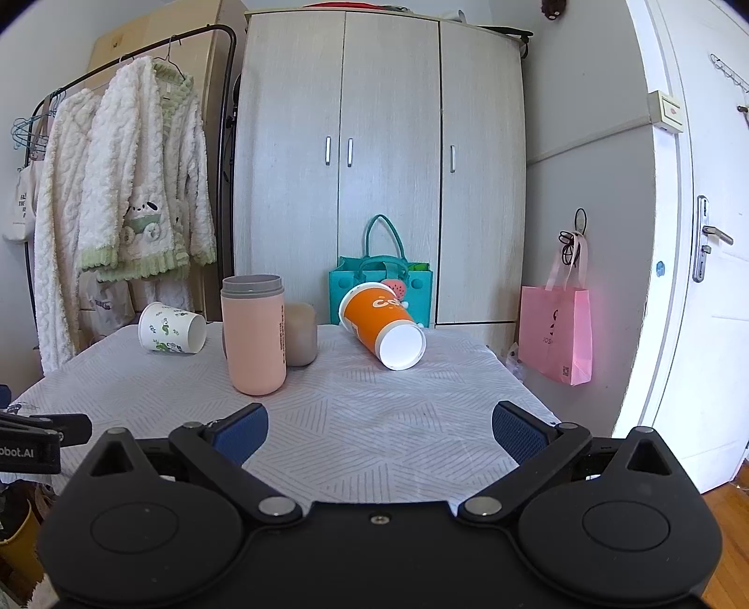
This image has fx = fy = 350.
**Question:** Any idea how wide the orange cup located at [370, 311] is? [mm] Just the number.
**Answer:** 68

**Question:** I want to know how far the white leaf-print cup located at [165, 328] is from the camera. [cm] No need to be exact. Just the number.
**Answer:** 39

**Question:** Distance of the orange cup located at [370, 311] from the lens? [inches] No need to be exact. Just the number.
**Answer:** 17

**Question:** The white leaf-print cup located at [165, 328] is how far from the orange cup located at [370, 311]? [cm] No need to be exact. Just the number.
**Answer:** 27

